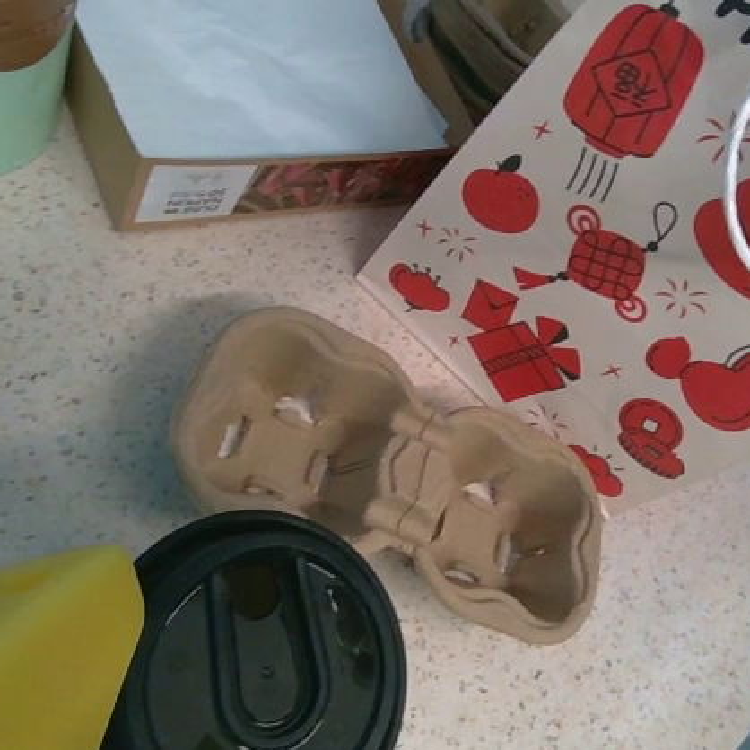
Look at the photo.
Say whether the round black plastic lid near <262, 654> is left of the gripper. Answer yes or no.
yes
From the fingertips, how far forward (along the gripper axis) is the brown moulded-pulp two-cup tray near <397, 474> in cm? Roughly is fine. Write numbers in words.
eighteen centimetres
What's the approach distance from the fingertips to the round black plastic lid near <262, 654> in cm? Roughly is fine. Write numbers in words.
five centimetres
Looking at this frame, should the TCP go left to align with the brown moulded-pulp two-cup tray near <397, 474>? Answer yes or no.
yes
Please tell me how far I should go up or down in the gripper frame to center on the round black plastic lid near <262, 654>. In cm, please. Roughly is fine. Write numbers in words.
down by eight centimetres
